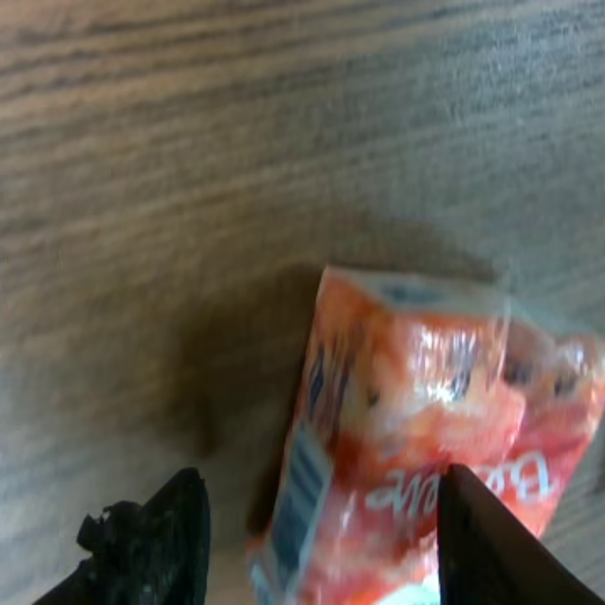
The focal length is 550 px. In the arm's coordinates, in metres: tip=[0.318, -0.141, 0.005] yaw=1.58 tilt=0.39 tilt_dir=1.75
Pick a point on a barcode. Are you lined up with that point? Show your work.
Barcode: pixel (305, 484)
Where the gripper would land: (321, 496)
Gap right in the picture ≈ -0.002 m
Gap up in the picture ≈ 0.000 m
Picture right, in the arm's axes = (cos(yaw), sin(yaw)) = (cos(1.58), sin(1.58)) = (-0.009, 1.000)
Picture up, in the arm's axes = (-sin(yaw), cos(yaw)) = (-1.000, -0.009)
Move = gap right · picture right + gap up · picture up = -0.002 · (-0.009, 1.000) + 0.000 · (-1.000, -0.009) = (0.000, -0.002) m
New position = tip + move = (0.318, -0.141) + (0.000, -0.002) = (0.318, -0.143) m
Length of the move = √(0.000² + (-0.002)²) = 0.002 m
Lined up (within 0.02 m)? 0.002 < 0.02, so yes
